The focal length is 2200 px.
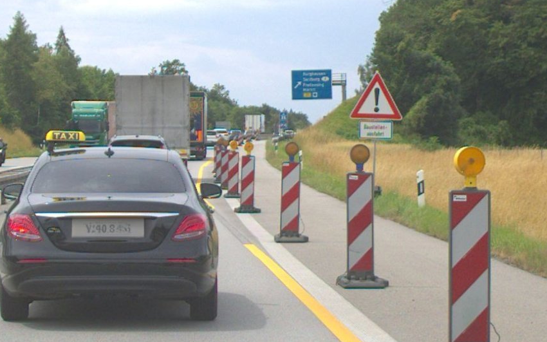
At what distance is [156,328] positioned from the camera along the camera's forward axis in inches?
709

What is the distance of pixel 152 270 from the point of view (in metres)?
16.8

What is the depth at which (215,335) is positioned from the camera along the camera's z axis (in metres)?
17.3

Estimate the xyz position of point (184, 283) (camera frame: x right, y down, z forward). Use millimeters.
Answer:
(-678, 851, 16817)

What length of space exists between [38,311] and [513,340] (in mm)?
3768

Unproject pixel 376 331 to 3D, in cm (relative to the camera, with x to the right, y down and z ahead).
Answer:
(82, 127, 1772)

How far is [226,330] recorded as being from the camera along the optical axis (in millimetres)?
17660

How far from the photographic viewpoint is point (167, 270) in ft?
55.2

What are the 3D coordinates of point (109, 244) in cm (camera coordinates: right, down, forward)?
(-126, 56, 1686)

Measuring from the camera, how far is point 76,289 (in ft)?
55.1

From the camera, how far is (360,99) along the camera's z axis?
49114 mm

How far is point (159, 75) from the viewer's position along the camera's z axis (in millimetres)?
74845

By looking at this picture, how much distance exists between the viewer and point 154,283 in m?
16.9

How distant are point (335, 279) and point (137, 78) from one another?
51126mm
